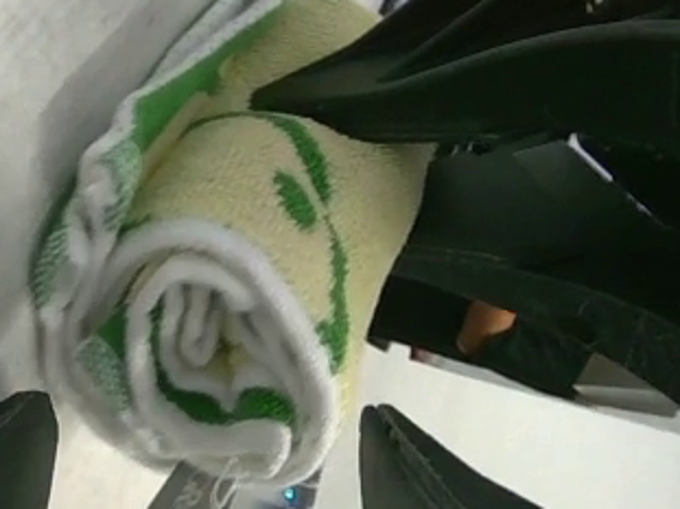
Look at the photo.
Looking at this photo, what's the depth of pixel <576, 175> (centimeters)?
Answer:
20.6
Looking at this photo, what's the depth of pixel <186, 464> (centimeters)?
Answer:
16.6
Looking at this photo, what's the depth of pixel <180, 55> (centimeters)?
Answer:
18.4
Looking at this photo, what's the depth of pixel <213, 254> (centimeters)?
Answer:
14.1
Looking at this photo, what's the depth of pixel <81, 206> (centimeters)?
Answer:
14.3
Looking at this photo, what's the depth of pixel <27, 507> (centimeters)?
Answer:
12.6
